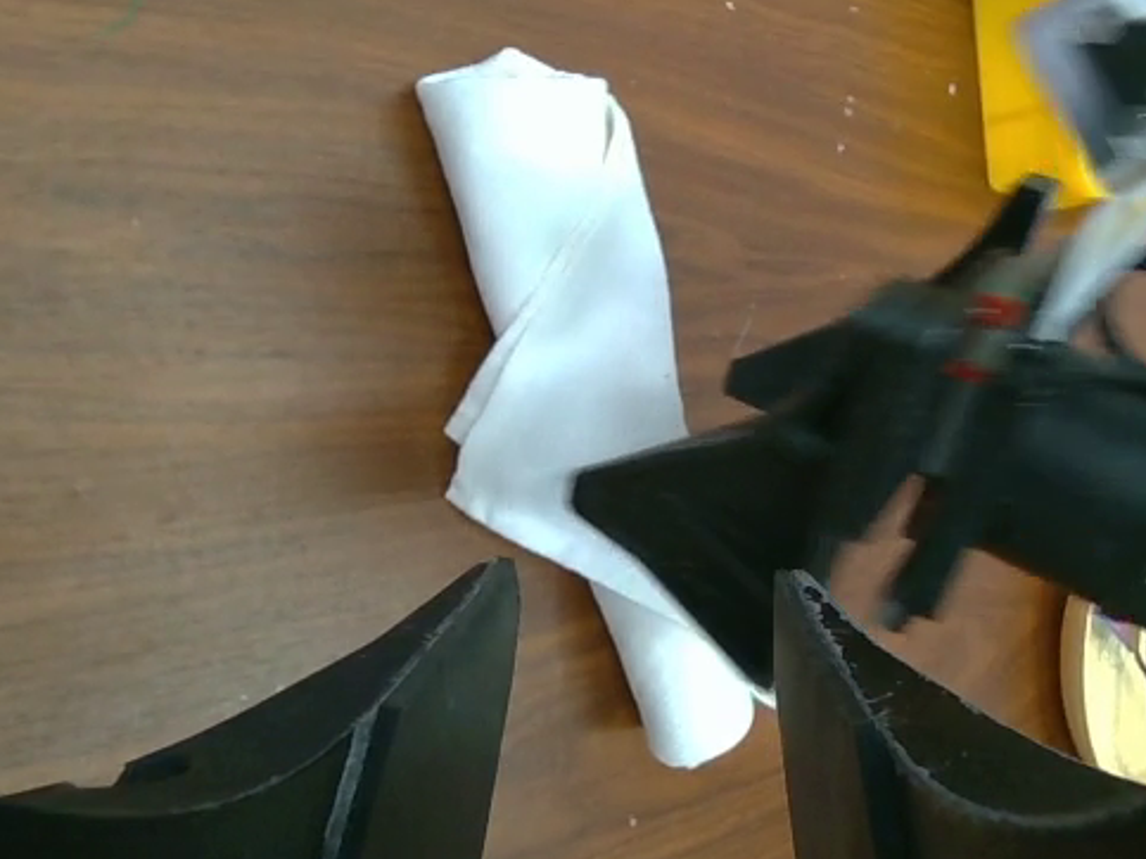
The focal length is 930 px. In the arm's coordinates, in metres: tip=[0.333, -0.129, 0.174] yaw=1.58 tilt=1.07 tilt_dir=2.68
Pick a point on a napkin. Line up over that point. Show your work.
Napkin: at (561, 259)
Going straight down, the gripper lands at: (307, 537)
Gap right in the picture ≈ 0.065 m
Gap up in the picture ≈ 0.086 m
Picture right, in the arm's axes = (cos(yaw), sin(yaw)) = (cos(1.58), sin(1.58)) = (-0.009, 1.000)
Picture up, in the arm's axes = (-sin(yaw), cos(yaw)) = (-1.000, -0.009)
Move = gap right * picture right + gap up * picture up = 0.065 * (-0.009, 1.000) + 0.086 * (-1.000, -0.009) = (-0.087, 0.064) m
Target = tip + move = (0.333, -0.129) + (-0.087, 0.064) = (0.246, -0.065) m
Length of the move = sqrt((-0.087)^2 + 0.064^2) = 0.108 m
Lined up already (within 0.02 m)? 0.108 >= 0.02, so no
